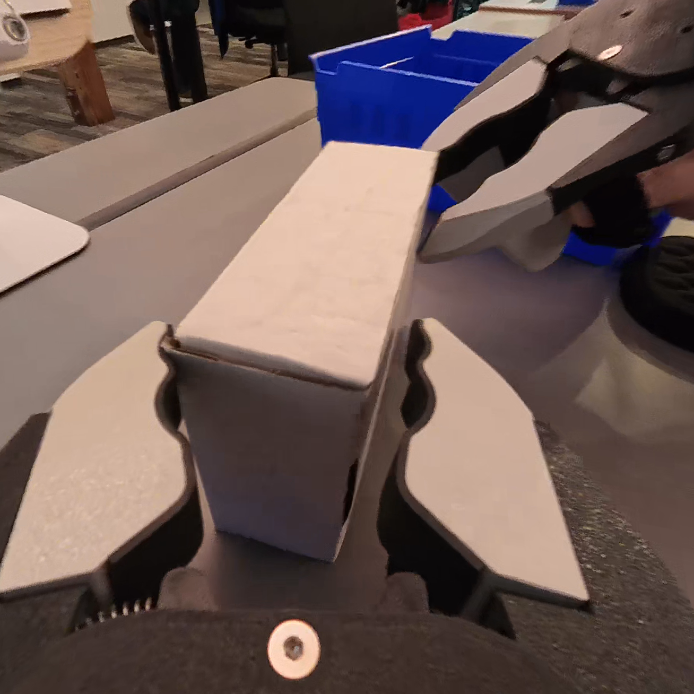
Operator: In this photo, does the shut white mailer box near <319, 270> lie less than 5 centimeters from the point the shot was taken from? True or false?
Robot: false
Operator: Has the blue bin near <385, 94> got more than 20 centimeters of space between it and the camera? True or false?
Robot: true
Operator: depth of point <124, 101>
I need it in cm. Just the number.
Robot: 291
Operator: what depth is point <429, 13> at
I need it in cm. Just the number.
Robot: 435
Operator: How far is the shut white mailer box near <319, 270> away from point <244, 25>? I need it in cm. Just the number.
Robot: 301
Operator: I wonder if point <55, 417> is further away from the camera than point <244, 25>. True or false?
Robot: false
